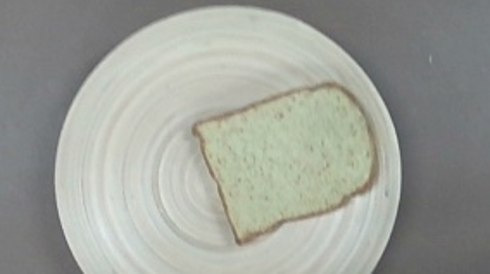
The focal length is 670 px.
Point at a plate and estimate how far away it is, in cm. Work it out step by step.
Location: (142, 216)
Edges: (56, 179), (399, 179)
Apparent span = 399 - 56 = 343 px
Physical span ≈ 30.9 cm
Depth = focal length · physical span / apparent span = 670 · 30.9 / 343 = 60.4 cm
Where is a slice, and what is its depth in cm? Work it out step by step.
Location: (288, 155)
Edges: (218, 184), (368, 128)
Apparent span = √((368 - 218)² + (184 - 128)²) = 160 px
Physical span ≈ 13.9 cm
Depth = focal length · physical span / apparent span = 670 · 13.9 / 160 = 58.2 cm
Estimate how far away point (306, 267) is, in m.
0.612
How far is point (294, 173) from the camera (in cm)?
58.9
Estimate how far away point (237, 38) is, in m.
0.595
